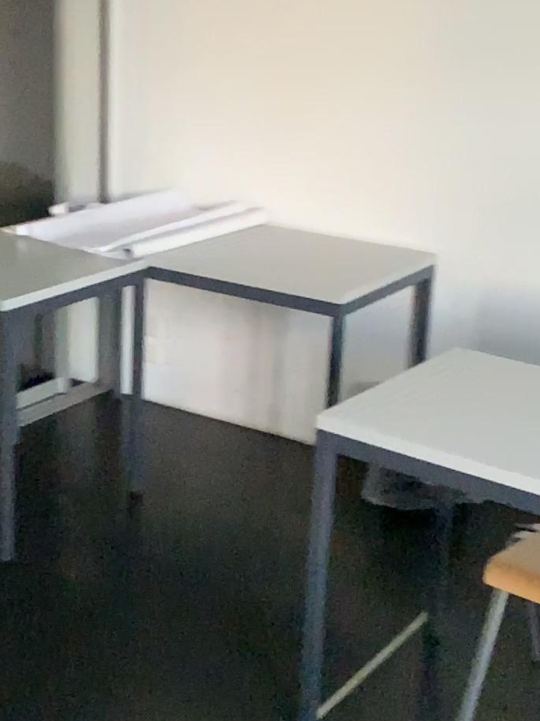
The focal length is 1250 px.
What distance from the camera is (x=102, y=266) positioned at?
11.3ft

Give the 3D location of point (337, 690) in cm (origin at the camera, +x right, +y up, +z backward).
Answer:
(15, -73, -281)

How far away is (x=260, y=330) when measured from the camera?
4213mm

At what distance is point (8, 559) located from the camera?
131 inches

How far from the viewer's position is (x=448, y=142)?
12.0 ft

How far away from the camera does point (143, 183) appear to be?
4.31 metres

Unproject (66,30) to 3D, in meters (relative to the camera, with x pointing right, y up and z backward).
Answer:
(-0.71, 1.14, -4.27)

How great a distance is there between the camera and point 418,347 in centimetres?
384

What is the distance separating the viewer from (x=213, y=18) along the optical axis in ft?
13.1

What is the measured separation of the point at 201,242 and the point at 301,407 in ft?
2.55

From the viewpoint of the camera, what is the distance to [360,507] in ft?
12.2

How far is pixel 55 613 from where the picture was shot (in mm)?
3081

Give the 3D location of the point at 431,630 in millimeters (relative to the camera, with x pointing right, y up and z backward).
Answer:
(389, -655, -3098)
